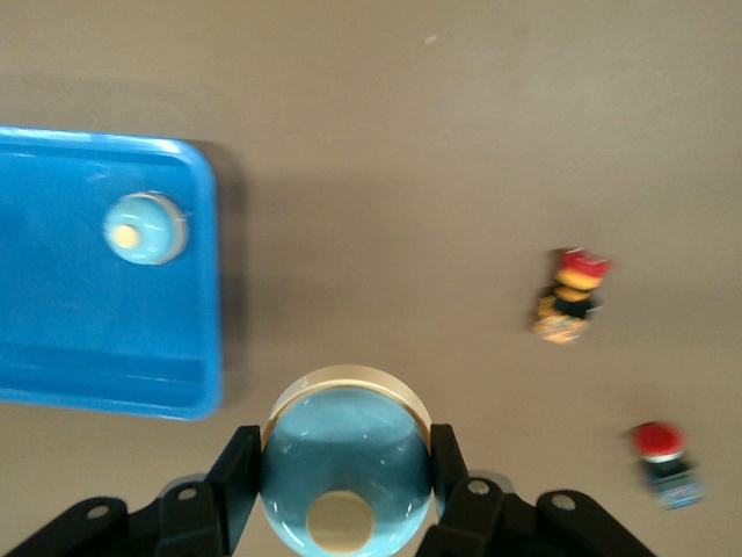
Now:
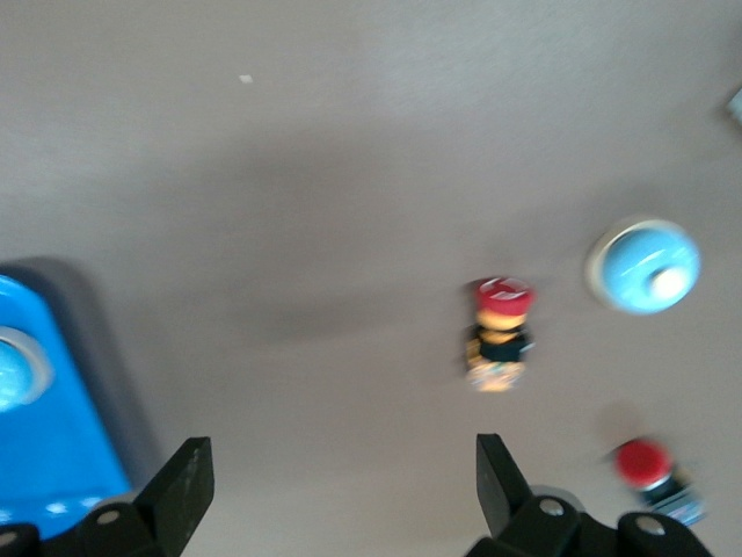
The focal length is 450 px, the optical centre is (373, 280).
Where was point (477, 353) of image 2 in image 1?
[549, 306]
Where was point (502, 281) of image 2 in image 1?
[585, 251]
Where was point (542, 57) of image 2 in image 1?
[662, 78]
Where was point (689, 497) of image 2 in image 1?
[689, 479]
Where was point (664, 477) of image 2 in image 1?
[673, 455]
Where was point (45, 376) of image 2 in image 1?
[180, 245]
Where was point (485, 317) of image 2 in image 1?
[566, 275]
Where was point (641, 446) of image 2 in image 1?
[660, 426]
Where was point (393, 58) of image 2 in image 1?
[548, 52]
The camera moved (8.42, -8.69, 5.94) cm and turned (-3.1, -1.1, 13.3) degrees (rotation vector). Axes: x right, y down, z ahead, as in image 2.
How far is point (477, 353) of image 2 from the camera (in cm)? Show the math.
Match in image 1: (549, 306)
Lens distortion: small
With the camera's turn undone = (549, 306) rotated by (3.1, 1.1, -13.3) degrees = (558, 239)
Disparity in y = 239 - 353 = -114 px
Pixels from centre = 239 - 280 = -41 px
Depth = (focal length * move down - pixels from centre * move ahead) / disparity = (450 * (-8.69) - (-41) * 5.94) / (-114) = (-3910.5 - (-243.54)) / (-114) = -3666.96 / (-114) = 32.2 cm
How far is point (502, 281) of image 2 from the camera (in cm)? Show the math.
Match in image 1: (585, 251)
Lens distortion: small
With the camera's turn undone = (585, 251) rotated by (3.1, 1.1, -13.3) degrees = (582, 176)
Disparity in y = 176 - 281 = -105 px
Pixels from centre = 176 - 280 = -104 px
Depth = (focal length * move down - pixels from centre * move ahead) / disparity = (450 * (-8.69) - (-104) * 5.94) / (-105) = (-3910.5 - (-617.76)) / (-105) = -3292.74 / (-105) = 31.4 cm
